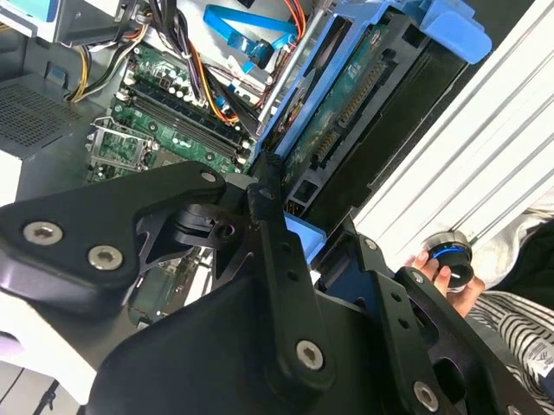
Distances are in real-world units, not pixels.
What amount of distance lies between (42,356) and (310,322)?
0.05m

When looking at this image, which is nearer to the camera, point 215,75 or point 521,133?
point 215,75

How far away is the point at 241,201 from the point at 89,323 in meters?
0.06

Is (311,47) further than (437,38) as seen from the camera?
Yes

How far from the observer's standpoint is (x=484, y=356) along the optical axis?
0.295 ft

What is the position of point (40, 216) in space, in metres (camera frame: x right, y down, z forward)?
(-0.046, 0.002, 0.066)

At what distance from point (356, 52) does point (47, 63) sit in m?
0.41

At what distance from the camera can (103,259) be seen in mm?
65

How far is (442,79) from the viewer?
0.10m

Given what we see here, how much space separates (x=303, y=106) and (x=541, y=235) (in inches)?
31.42

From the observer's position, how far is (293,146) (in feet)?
0.48

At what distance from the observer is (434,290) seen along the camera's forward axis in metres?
0.11

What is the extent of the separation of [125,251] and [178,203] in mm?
27

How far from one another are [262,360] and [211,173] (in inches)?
2.55

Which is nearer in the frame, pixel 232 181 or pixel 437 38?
pixel 437 38

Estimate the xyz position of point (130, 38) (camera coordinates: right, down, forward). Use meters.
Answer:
(-0.145, -0.168, 0.341)

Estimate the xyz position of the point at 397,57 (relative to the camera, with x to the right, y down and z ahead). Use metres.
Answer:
(0.036, -0.044, 0.101)

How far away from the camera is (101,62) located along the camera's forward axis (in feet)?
1.25

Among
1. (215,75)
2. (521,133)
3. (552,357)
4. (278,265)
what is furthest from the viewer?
(552,357)

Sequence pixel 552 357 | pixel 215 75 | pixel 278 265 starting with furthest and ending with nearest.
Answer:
pixel 552 357 → pixel 215 75 → pixel 278 265

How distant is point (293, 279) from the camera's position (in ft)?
0.27

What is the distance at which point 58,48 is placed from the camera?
1.237 feet

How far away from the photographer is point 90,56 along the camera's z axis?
1.149 ft
